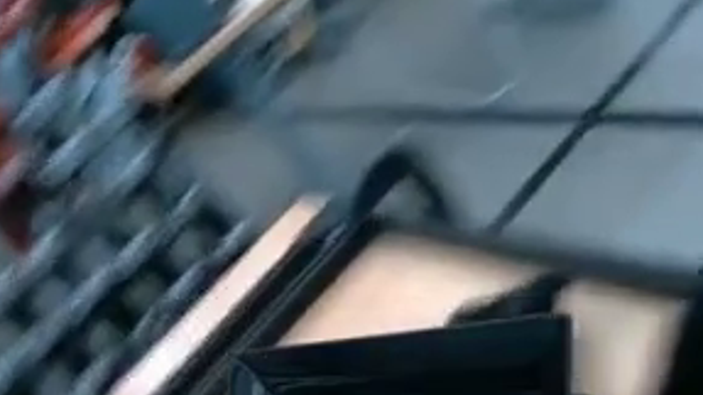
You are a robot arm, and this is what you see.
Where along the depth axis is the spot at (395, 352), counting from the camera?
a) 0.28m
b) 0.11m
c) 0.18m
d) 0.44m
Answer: b) 0.11m
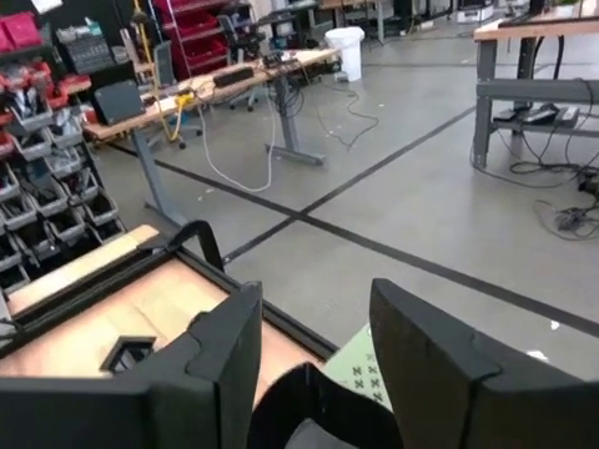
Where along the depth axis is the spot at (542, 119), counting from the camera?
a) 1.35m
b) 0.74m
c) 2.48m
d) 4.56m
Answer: c) 2.48m
